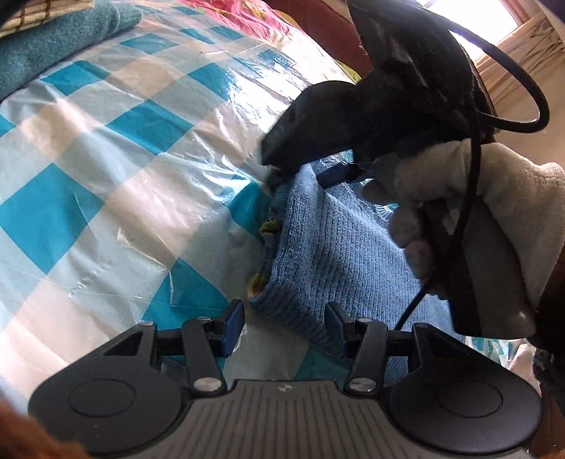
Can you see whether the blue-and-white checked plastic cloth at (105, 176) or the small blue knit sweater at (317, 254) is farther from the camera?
the small blue knit sweater
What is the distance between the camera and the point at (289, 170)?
19.1cm
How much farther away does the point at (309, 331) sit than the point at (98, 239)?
5.0cm
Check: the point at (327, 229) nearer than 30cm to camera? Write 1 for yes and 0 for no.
1
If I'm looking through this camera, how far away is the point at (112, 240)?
12.2cm
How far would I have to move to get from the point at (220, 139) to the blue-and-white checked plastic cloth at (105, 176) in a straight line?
10.6cm
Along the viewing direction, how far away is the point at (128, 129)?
16.0cm
